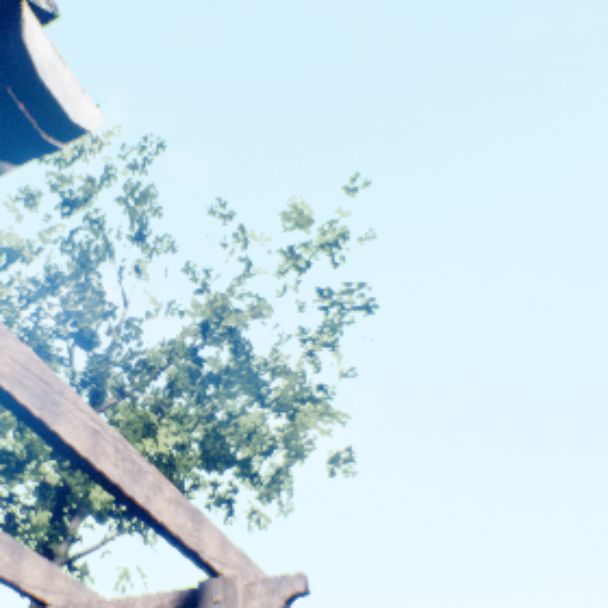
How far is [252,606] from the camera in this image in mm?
2385

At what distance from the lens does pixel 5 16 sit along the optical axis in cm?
126

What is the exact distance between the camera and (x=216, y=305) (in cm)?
2205

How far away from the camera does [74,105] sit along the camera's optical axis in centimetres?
133

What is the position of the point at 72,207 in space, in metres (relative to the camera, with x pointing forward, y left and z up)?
(19.77, 6.92, 2.85)

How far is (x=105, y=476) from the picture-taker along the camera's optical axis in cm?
189

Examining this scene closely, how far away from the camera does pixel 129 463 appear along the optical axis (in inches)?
79.8

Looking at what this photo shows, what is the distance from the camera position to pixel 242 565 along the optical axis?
261 centimetres

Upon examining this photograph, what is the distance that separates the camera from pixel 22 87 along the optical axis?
1242 millimetres

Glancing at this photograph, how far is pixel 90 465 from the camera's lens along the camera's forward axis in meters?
1.85
